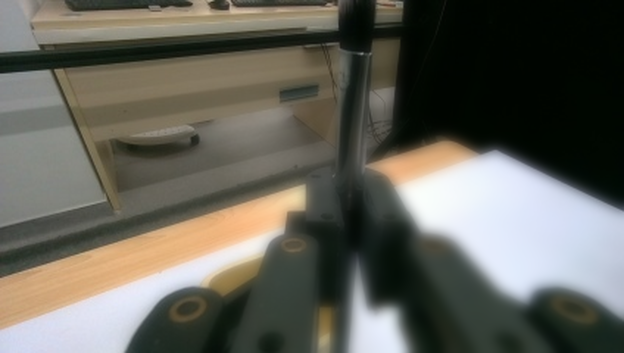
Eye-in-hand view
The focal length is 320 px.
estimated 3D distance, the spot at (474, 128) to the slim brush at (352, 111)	158.8 cm
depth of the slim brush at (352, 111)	8.4 cm
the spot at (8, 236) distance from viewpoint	120.6 cm
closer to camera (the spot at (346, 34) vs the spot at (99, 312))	the spot at (346, 34)
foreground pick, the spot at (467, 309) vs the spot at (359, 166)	the spot at (467, 309)
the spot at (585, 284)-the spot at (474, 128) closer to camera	the spot at (585, 284)
